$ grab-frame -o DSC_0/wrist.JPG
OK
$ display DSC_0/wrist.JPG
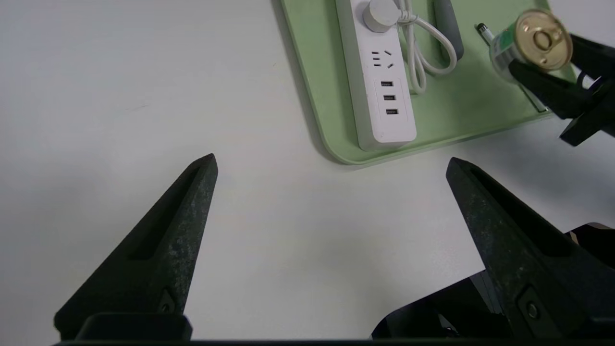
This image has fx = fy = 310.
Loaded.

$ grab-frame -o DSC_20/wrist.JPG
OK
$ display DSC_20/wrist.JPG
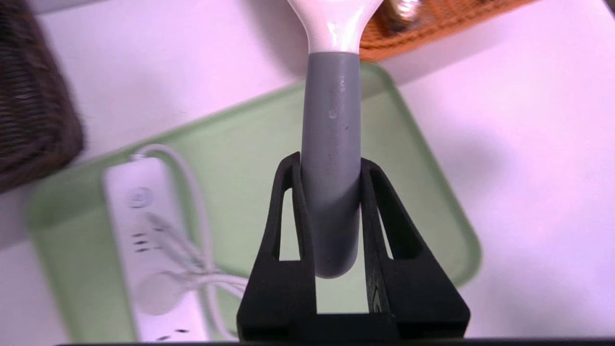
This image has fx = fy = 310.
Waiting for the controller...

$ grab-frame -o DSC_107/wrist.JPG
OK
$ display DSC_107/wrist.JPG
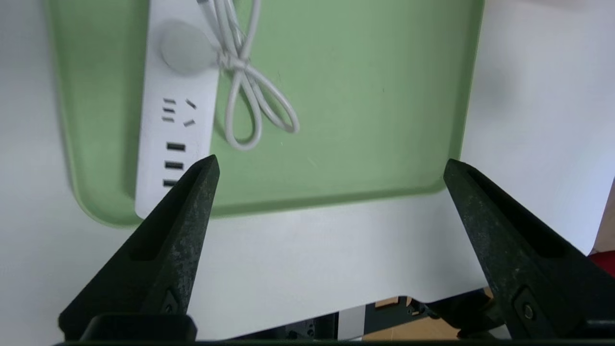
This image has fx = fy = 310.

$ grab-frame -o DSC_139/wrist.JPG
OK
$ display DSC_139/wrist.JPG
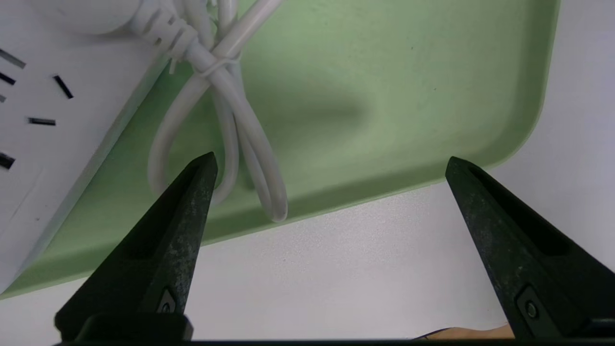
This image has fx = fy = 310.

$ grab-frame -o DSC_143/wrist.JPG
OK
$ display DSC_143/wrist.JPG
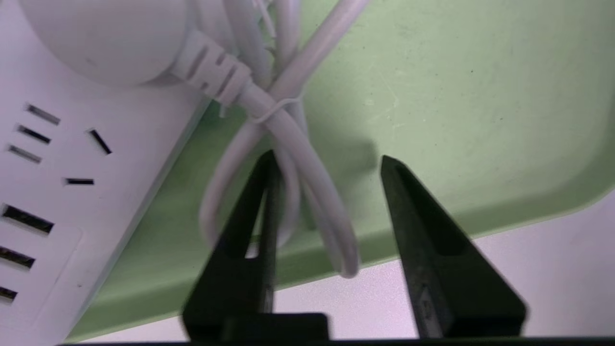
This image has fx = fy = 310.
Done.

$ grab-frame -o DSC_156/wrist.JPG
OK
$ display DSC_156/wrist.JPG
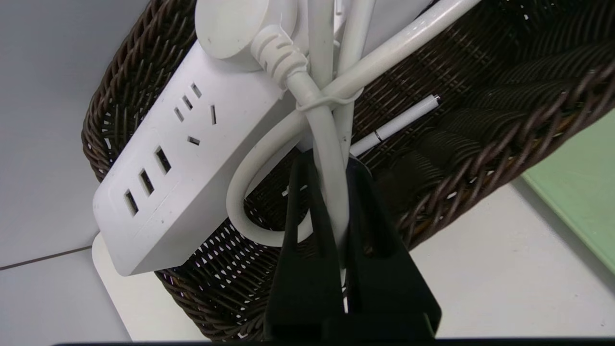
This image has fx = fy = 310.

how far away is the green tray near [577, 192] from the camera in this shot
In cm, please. about 19.2 centimetres
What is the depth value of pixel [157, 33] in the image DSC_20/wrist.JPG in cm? about 33.7 centimetres
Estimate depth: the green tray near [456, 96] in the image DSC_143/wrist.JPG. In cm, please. about 12.6 centimetres
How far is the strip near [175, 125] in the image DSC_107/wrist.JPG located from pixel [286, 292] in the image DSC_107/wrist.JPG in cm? about 21.1 centimetres
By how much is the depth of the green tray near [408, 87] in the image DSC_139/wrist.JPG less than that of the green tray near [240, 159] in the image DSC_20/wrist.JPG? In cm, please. 15.6 centimetres
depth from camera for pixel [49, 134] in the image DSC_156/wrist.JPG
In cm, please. about 24.3 centimetres
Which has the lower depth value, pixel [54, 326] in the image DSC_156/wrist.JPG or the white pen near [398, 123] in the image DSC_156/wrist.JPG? the white pen near [398, 123] in the image DSC_156/wrist.JPG
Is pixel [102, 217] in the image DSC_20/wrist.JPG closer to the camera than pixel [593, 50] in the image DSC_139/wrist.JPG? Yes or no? no
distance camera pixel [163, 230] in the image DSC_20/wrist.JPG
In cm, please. about 26.1 centimetres
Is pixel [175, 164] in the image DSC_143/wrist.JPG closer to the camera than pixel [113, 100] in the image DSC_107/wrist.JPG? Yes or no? yes
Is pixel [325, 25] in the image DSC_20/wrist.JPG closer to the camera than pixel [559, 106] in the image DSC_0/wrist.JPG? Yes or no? yes
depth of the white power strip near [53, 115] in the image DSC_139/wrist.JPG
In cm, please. about 10.1 centimetres
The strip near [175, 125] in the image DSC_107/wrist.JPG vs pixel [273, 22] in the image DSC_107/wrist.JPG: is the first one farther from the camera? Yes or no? no
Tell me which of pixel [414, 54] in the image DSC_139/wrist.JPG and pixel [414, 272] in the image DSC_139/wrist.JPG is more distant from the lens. pixel [414, 272] in the image DSC_139/wrist.JPG
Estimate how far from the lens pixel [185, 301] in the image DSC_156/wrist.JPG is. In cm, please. about 19.2 centimetres
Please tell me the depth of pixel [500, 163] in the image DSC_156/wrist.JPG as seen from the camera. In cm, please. about 12.6 centimetres
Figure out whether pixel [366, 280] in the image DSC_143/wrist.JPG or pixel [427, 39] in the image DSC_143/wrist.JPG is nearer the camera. pixel [427, 39] in the image DSC_143/wrist.JPG
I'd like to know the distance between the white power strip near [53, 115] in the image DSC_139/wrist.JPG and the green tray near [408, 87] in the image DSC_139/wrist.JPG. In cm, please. about 15.1 centimetres
